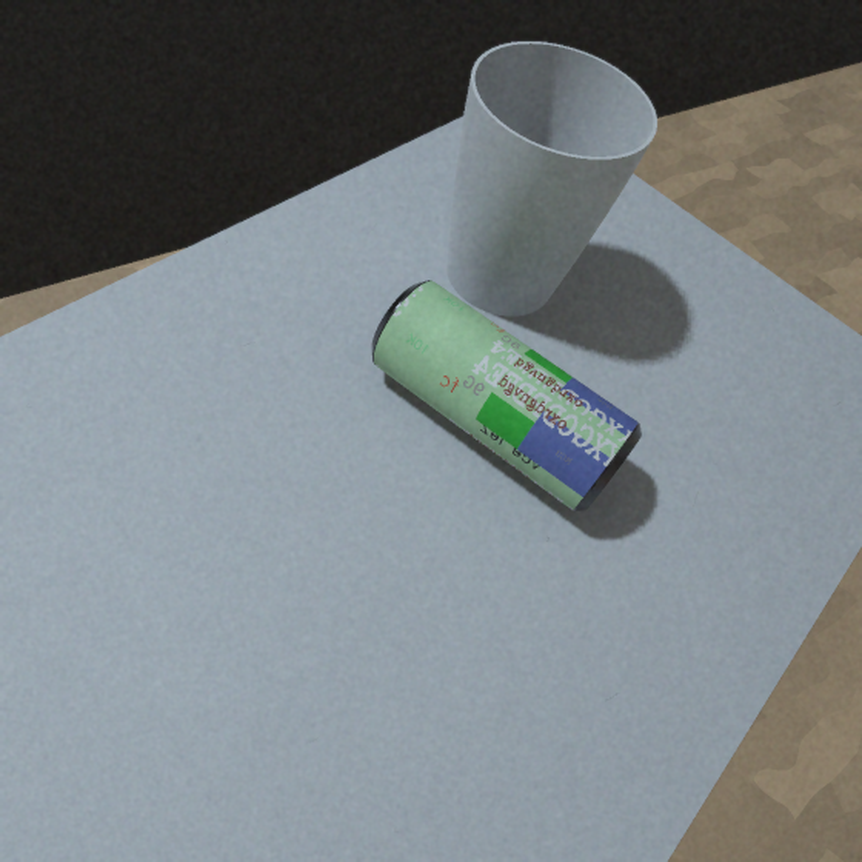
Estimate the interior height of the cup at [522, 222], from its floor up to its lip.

11.7 cm

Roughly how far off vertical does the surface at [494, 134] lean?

3 deg

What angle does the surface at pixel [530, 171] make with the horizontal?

87 deg

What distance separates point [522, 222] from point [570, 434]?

11.2 cm

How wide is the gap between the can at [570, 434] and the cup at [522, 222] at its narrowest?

3.2 cm

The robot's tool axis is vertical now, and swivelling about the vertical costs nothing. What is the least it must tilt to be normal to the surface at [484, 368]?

29 deg

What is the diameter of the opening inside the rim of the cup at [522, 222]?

9.0 cm

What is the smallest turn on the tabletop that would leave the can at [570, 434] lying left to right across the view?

37 deg

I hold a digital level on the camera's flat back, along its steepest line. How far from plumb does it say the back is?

55 deg

